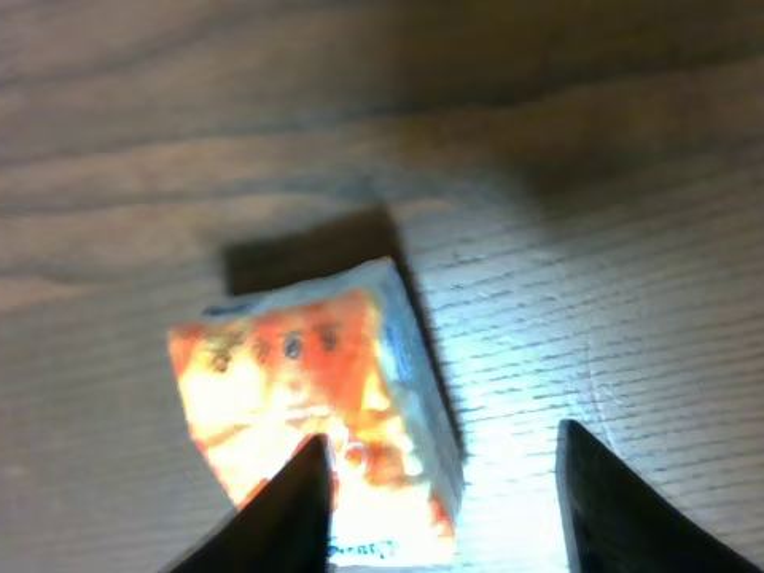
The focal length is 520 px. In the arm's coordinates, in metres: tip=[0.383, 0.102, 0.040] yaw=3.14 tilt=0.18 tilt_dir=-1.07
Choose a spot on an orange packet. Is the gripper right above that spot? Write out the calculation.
Orange packet: at (311, 382)
Where the gripper would land: (449, 364)
Error right in the image ≈ -0.028 m
Error up in the image ≈ 0.009 m (as if seen from straight overhead; perspective puts the point's pixel below the landing spot)
Image right, in the arm's axes = (cos(yaw), sin(yaw)) = (cos(3.14), sin(3.14)) = (-1.000, 0.002)
Image up, in the arm's axes = (-sin(yaw), cos(yaw)) = (-0.002, -1.000)
Move = error right * image right + error up * image up = -0.028 * (-1.000, 0.002) + 0.009 * (-0.002, -1.000) = (0.028, -0.009) m
New position = tip + move = (0.383, 0.102) + (0.028, -0.009) = (0.411, 0.093) m
Length of the move = sqrt(0.028^2 + (-0.009)^2) = 0.029 m
Lined up (within 0.02 m)? 0.029 >= 0.02, so no
